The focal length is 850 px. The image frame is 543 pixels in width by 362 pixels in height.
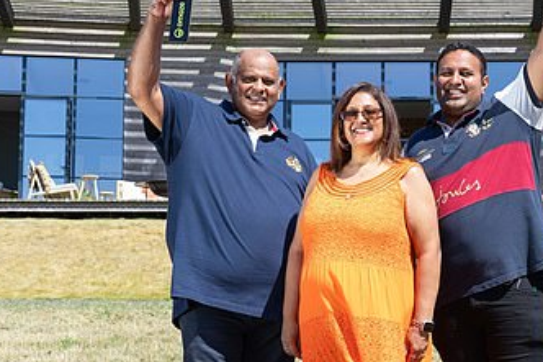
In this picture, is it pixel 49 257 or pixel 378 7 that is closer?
pixel 49 257

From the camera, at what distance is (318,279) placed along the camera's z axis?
2928 mm

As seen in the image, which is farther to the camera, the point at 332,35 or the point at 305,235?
the point at 332,35

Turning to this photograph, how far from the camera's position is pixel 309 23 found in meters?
22.3

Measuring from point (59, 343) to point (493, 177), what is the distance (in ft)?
19.8

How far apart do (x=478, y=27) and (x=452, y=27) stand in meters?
0.68

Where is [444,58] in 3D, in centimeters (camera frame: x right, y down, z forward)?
(64, -46, 316)

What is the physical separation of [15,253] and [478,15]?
42.1 feet

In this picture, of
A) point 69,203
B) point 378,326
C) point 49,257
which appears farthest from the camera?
point 69,203

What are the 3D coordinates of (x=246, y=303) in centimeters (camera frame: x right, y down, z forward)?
(-9, 45, 315)

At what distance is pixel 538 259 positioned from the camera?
2.88 m

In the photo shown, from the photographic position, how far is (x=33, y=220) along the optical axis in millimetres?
16796

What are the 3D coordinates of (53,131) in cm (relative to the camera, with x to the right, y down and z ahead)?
(-570, -126, 2328)

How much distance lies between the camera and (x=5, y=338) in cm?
847

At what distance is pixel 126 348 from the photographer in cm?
774

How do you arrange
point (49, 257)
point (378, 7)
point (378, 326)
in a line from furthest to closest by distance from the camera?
point (378, 7), point (49, 257), point (378, 326)

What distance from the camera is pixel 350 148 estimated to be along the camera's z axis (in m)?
3.09

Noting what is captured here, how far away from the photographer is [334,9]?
21590mm

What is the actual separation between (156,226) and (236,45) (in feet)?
25.3

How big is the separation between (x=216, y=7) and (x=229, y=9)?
1.50ft

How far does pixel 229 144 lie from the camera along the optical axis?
10.9 feet

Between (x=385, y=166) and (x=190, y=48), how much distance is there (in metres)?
19.8
